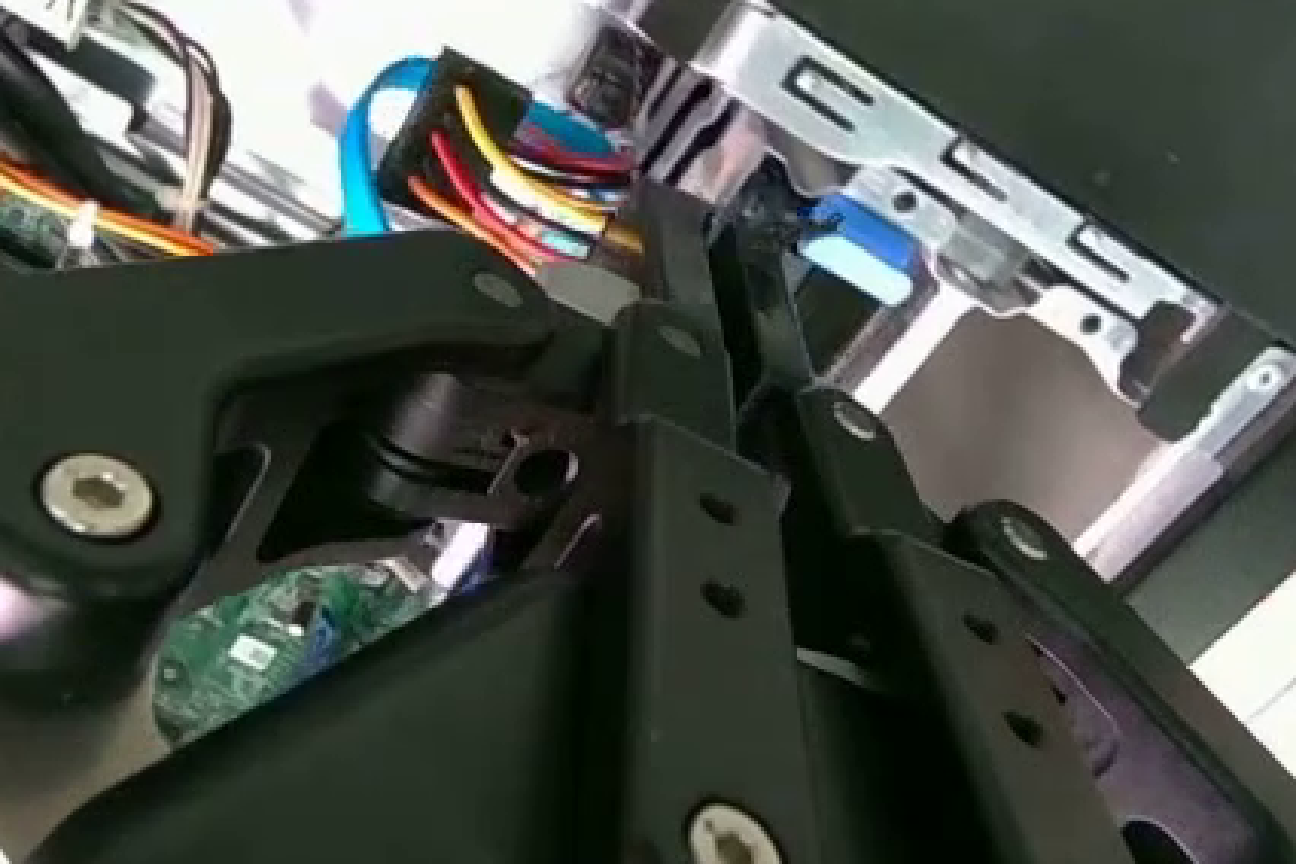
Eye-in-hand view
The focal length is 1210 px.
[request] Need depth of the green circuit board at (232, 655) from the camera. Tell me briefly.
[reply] Around 402 mm.
